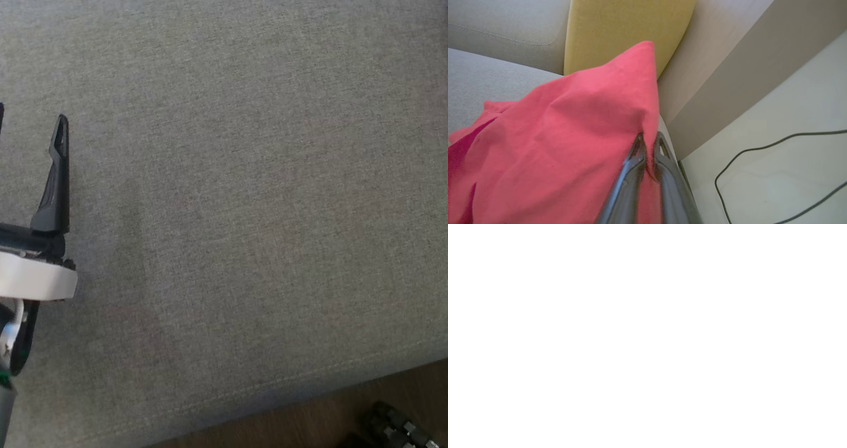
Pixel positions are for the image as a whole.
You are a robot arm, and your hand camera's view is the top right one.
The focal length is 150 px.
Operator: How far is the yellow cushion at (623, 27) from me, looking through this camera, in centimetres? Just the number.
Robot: 38.6
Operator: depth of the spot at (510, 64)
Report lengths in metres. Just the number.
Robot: 0.320
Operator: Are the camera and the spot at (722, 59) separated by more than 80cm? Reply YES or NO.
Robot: NO
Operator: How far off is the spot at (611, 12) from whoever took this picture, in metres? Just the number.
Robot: 0.359
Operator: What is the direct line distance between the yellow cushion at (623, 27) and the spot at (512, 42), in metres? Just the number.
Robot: 0.319
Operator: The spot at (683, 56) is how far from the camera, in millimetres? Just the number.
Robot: 444
